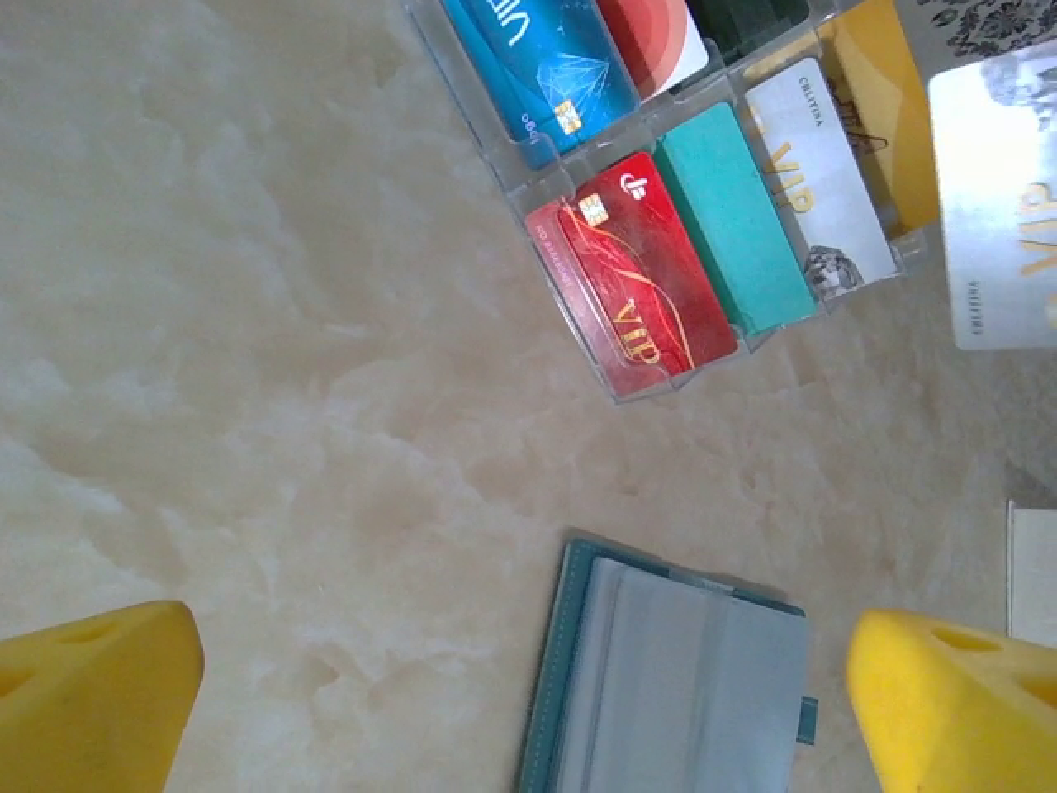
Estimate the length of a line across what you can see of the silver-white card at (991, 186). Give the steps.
Physical size ≈ 8.5 cm
Endpoints: (991, 58), (991, 349)
Apparent size = 349 - 58 = 291 px
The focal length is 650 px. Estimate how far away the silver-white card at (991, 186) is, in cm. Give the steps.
Distance from the camera = focal length × physical size / apparent size = 650 × 8.5 / 291 = 19.0 cm
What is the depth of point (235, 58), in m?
0.204
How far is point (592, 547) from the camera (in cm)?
26.3
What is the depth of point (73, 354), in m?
0.170
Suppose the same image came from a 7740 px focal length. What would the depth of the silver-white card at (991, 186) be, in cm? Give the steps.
Distance from the camera = focal length × physical size / apparent size = 7740 × 8.5 / 291 = 226.1 cm
